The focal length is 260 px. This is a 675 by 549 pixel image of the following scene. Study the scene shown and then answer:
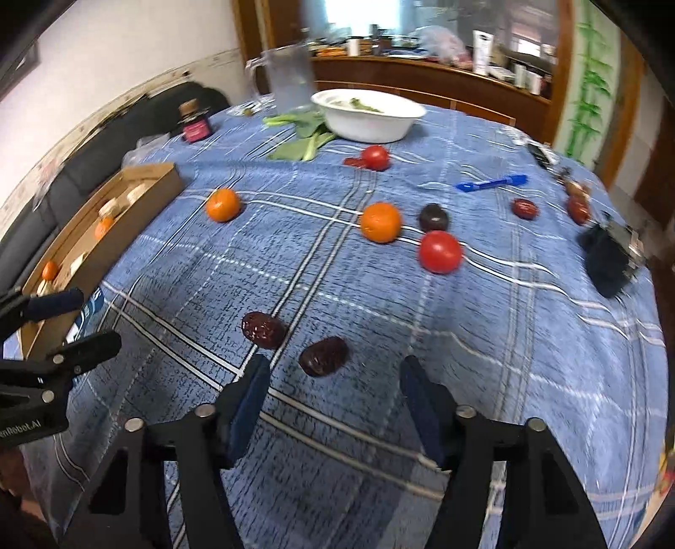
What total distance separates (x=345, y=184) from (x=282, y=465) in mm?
237

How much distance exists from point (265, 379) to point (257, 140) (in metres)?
0.37

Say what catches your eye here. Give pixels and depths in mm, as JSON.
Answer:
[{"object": "white bowl", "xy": [368, 116], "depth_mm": 244}, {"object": "worktop", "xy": [527, 338], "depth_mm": 135}, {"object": "mandarin", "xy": [380, 221], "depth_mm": 177}]

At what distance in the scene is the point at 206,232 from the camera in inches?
8.53

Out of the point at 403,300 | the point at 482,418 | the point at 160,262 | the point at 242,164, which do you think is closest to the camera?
the point at 482,418

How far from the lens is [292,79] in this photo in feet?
1.03

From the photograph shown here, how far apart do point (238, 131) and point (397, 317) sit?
443 mm

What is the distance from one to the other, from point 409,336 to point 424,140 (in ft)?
0.95

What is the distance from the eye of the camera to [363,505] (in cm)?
9.4

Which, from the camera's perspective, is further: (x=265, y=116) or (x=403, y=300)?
(x=265, y=116)

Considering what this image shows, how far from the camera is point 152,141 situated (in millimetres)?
655

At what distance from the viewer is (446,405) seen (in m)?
0.08

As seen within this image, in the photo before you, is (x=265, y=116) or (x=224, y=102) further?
(x=224, y=102)

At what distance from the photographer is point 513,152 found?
28.4 cm

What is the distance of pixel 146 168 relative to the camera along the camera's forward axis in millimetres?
279

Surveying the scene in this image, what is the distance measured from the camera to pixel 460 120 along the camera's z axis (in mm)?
351

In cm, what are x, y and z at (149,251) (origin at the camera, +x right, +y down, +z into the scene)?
(-18.9, -4.1, 21.5)

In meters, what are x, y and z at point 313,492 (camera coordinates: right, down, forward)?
(-0.010, 0.100, 0.100)
